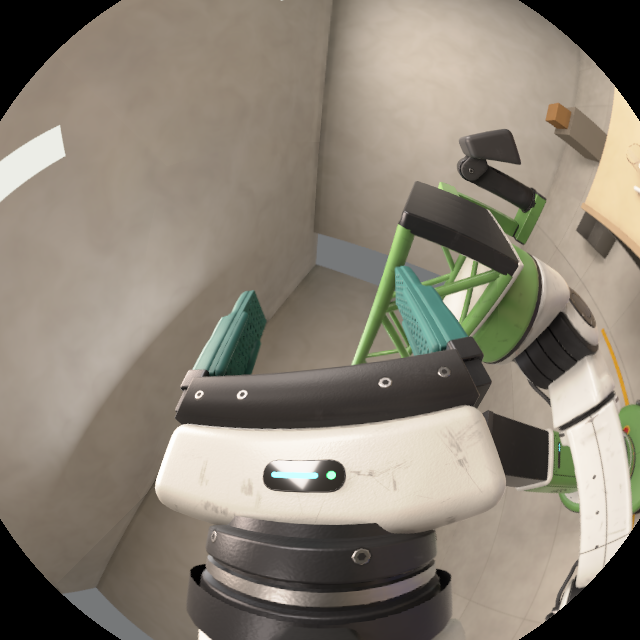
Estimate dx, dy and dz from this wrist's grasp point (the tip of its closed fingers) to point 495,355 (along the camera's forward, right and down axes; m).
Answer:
(0.024, 0.170, 0.052)

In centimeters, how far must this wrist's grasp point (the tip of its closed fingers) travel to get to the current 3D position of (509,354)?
18.8

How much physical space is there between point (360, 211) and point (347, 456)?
10.983 feet

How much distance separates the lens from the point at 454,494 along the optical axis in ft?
0.101

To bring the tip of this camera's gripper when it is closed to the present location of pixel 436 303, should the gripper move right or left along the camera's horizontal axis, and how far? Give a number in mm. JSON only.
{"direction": "right", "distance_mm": 51}

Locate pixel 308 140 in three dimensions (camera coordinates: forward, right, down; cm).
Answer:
(217.3, -14.1, -219.8)

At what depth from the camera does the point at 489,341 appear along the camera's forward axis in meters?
0.169

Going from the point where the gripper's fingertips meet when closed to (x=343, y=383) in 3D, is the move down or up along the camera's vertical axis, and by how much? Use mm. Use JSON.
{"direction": "down", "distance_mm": 35}

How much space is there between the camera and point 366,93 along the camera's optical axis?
169.4 centimetres

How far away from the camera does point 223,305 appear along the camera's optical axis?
6.995ft

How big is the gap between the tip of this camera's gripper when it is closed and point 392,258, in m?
0.062

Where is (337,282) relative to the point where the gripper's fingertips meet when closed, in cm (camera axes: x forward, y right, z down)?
(377.9, 30.2, -64.0)

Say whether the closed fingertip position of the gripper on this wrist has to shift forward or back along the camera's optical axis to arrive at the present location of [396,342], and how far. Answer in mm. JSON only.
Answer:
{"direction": "forward", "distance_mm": 78}

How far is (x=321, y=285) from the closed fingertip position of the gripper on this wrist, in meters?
3.740

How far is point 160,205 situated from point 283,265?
2.047 m

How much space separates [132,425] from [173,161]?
202.5cm

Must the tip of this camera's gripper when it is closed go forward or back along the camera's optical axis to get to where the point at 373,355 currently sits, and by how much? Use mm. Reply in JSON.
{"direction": "forward", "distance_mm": 321}

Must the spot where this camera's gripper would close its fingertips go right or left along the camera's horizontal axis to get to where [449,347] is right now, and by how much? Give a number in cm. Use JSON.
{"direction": "right", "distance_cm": 4.5}

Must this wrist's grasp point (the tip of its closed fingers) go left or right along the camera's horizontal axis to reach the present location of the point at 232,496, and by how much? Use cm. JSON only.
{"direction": "left", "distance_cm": 2.5}

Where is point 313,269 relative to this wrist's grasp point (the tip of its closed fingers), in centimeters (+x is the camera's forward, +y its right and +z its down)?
(397.6, -12.4, -91.7)
